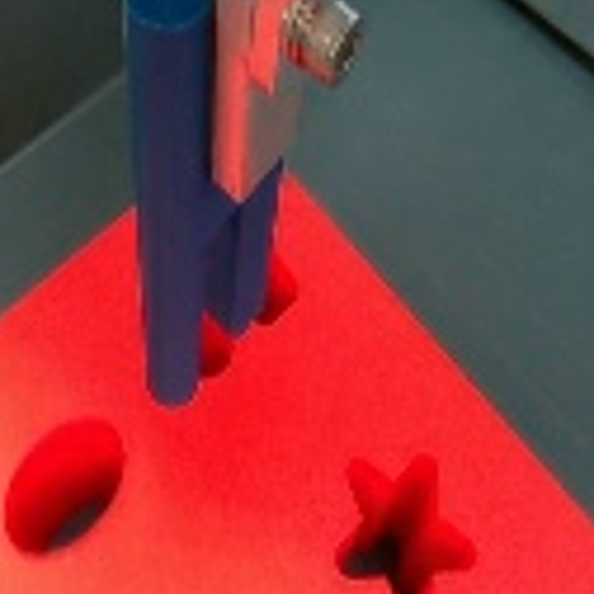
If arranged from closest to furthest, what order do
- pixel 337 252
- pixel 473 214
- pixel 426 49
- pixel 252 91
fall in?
pixel 252 91, pixel 337 252, pixel 473 214, pixel 426 49

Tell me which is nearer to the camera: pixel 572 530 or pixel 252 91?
pixel 252 91

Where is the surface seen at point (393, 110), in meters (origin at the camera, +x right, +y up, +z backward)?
(0.043, 0.064, -0.343)

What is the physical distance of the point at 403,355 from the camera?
0.233m

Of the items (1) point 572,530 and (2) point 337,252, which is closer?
(1) point 572,530

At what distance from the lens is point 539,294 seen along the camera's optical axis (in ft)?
1.017

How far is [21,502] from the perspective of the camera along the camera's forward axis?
0.208 m

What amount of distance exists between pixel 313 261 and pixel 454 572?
0.270 feet

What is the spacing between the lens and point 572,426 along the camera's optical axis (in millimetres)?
287

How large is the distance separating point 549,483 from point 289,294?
8.6 centimetres

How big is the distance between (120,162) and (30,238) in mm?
47

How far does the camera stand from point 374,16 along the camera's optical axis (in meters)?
0.369

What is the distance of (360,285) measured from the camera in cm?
24.2

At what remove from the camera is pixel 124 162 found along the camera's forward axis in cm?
31.6

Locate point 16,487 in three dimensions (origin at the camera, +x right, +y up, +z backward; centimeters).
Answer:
(-8.1, -4.2, -20.4)

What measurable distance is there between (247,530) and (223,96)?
10.5 cm

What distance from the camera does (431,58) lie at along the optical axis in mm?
360

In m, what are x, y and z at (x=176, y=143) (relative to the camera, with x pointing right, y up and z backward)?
(-0.022, 0.021, -0.133)

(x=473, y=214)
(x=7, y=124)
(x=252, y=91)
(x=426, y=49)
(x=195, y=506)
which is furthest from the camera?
(x=426, y=49)

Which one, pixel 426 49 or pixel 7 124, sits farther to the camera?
pixel 426 49

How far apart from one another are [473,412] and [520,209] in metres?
0.120

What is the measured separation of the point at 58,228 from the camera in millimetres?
297

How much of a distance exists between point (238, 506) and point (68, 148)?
0.166 m
